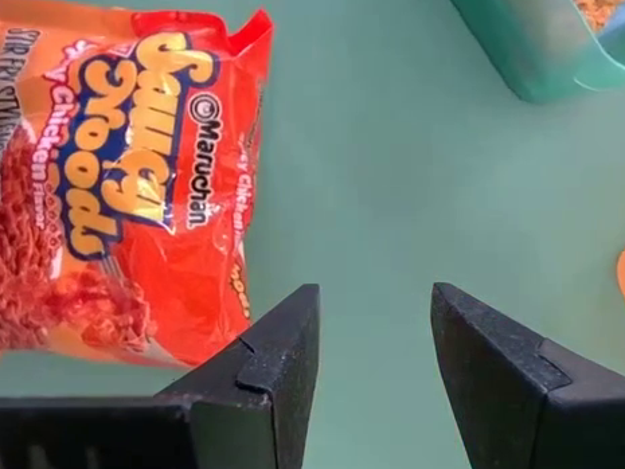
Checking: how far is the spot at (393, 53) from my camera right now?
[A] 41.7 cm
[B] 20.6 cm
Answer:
[B] 20.6 cm
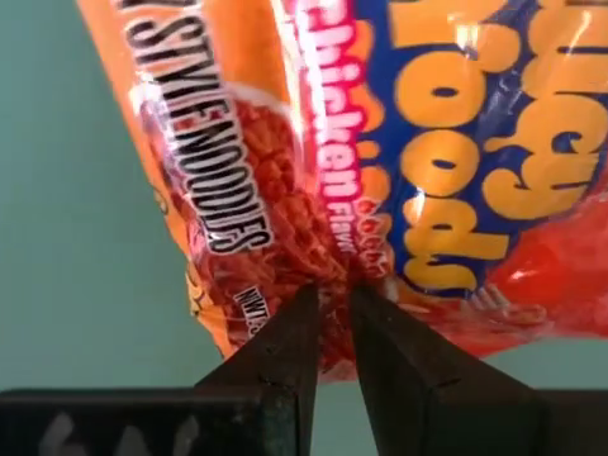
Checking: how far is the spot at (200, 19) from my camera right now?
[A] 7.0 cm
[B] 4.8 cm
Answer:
[A] 7.0 cm
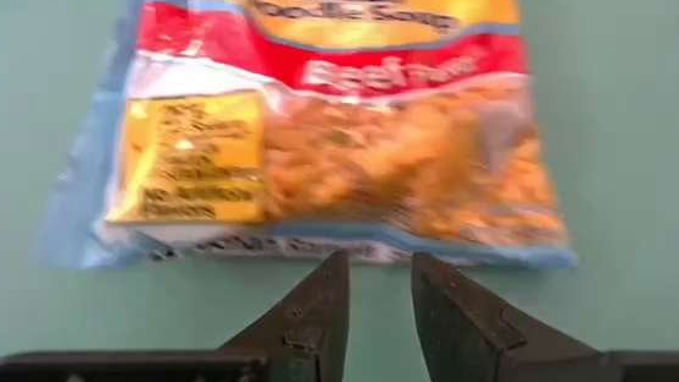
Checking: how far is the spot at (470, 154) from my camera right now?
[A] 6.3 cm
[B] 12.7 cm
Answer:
[B] 12.7 cm
